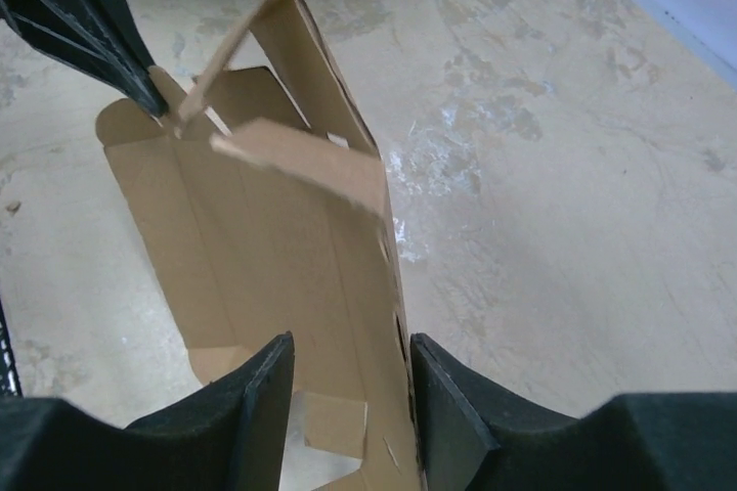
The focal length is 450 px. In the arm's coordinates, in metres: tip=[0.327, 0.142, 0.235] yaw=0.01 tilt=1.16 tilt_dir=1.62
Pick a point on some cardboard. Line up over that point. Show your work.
Cardboard: at (258, 202)
Spot straight below the gripper: (377, 411)
Gap right in the picture ≈ -0.059 m
Gap up in the picture ≈ 0.103 m
Picture right, in the arm's axes = (cos(yaw), sin(yaw)) = (cos(0.01), sin(0.01)) = (1.000, 0.010)
Picture up, in the arm's axes = (-sin(yaw), cos(yaw)) = (-0.010, 1.000)
Move = gap right × picture right + gap up × picture up = -0.059 × (1.000, 0.010) + 0.103 × (-0.010, 1.000) = (-0.060, 0.102) m
New position = tip + move = (0.327, 0.142) + (-0.060, 0.102) = (0.267, 0.244) m
Length of the move = √((-0.060)² + 0.102²) = 0.118 m
Lined up before moving (within 0.02 m)? 0.118 ≥ 0.02, so no
